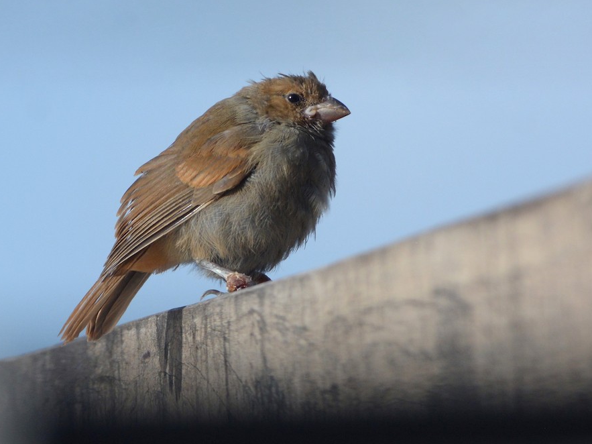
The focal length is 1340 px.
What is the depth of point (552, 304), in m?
0.187
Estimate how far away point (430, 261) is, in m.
0.196
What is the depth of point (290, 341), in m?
0.217
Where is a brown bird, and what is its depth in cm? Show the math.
Pixel: (222, 194)
Endpoints: (60, 335), (337, 100)
Span in pixels = sqrt((337 - 60)^2 + (335 - 100)^2) = 363 px
Actual span ≈ 10.2 cm
Depth = focal length * actual span / span in pixels = 1340 * 10.2 / 363 = 37.7 cm
